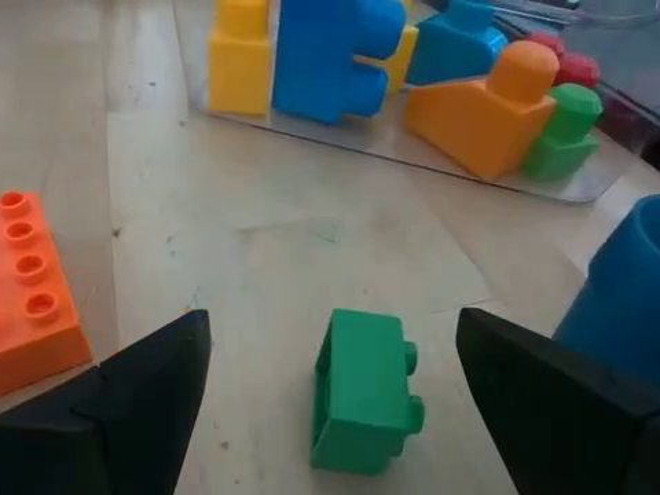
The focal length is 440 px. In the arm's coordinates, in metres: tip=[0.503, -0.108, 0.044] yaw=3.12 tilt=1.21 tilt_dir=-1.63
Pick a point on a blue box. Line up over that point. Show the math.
Blue box: at (659, 261)
Where the gripper would land: (328, 342)
Gap right in the image ~ 0.070 m
Gap up in the image ~ 0.002 m
Image right, in the arm's axes = (cos(yaw), sin(yaw)) = (cos(3.12), sin(3.12)) = (-1.000, 0.022)
Image up, in the arm's axes = (-sin(yaw), cos(yaw)) = (-0.022, -1.000)
Move = gap right * image right + gap up * image up = 0.070 * (-1.000, 0.022) + 0.002 * (-0.022, -1.000) = (-0.070, 0.000) m
New position = tip + move = (0.503, -0.108) + (-0.070, 0.000) = (0.433, -0.108) m
Distance to move = sqrt((-0.070)**2 + 0.000**2) = 0.070 m
Lined up before the move (within 0.02 m)? 0.070 >= 0.02, so no
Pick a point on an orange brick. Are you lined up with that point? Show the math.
Orange brick: at (0, 297)
Where the gripper would land: (328, 342)
Gap right in the image ~ -0.091 m
Gap up in the image ~ 0.014 m
Image right, in the arm's axes = (cos(yaw), sin(yaw)) = (cos(3.12), sin(3.12)) = (-1.000, 0.022)
Image up, in the arm's axes = (-sin(yaw), cos(yaw)) = (-0.022, -1.000)
Move = gap right * image right + gap up * image up = -0.091 * (-1.000, 0.022) + 0.014 * (-0.022, -1.000) = (0.091, -0.016) m
New position = tip + move = (0.503, -0.108) + (0.091, -0.016) = (0.594, -0.124) m
Distance to move = sqrt(0.091**2 + (-0.016)**2) = 0.092 m
Lined up (within 0.02 m)? 0.092 >= 0.02, so no
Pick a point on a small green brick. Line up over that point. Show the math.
Small green brick: at (366, 392)
Where the gripper would land: (328, 342)
Gap right in the image ~ 0.008 m
Gap up in the image ~ -0.014 m
Image right, in the arm's axes = (cos(yaw), sin(yaw)) = (cos(3.12), sin(3.12)) = (-1.000, 0.022)
Image up, in the arm's axes = (-sin(yaw), cos(yaw)) = (-0.022, -1.000)
Move = gap right * image right + gap up * image up = 0.008 * (-1.000, 0.022) + (-0.014) * (-0.022, -1.000) = (-0.008, 0.014) m
New position = tip + move = (0.503, -0.108) + (-0.008, 0.014) = (0.495, -0.094) m
Distance to move = sqrt((-0.008)**2 + 0.014**2) = 0.016 m
Lined up before the move (within 0.02 m)? 0.016 < 0.02, so yes
